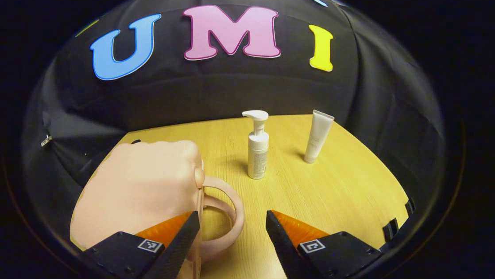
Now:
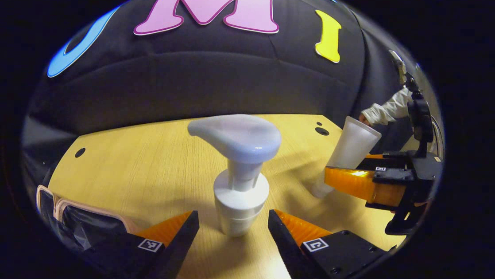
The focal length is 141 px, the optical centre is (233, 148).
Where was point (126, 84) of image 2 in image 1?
[181, 92]
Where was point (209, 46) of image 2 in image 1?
[236, 70]
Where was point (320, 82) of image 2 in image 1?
[316, 89]
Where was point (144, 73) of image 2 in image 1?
[195, 86]
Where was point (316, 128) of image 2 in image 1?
hidden
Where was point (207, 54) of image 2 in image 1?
[236, 76]
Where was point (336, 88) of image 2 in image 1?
[330, 91]
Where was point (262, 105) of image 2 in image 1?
[273, 108]
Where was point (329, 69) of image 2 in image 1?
[324, 76]
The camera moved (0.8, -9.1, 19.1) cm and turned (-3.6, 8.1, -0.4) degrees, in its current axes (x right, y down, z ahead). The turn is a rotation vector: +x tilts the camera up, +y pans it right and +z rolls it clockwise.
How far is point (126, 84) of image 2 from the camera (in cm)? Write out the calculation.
In image 1: (181, 92)
Lens distortion: too large to triangulate
Depth ~ 25.1 cm
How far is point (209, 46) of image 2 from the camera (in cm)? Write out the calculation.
In image 1: (236, 70)
Lens distortion: too large to triangulate
Depth ~ 24.5 cm
